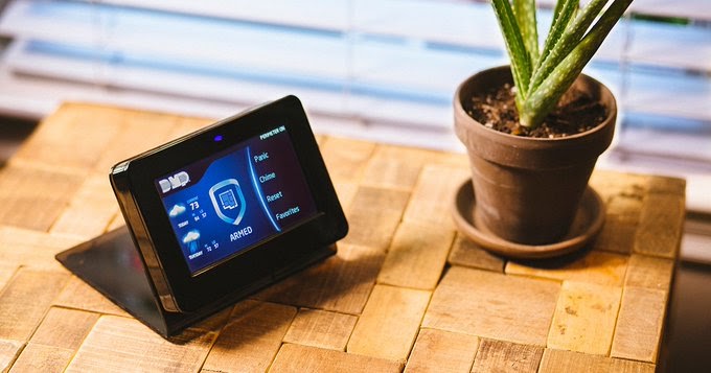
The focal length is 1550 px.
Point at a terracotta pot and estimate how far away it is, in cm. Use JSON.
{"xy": [529, 168], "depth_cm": 133.0}
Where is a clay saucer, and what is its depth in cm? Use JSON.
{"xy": [523, 251], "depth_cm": 137.8}
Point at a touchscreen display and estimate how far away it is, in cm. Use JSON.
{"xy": [236, 199], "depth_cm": 132.5}
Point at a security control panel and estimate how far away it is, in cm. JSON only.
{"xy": [229, 207], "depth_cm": 132.2}
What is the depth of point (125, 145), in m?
1.555
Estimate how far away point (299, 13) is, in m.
1.775
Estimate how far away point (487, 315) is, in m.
1.333
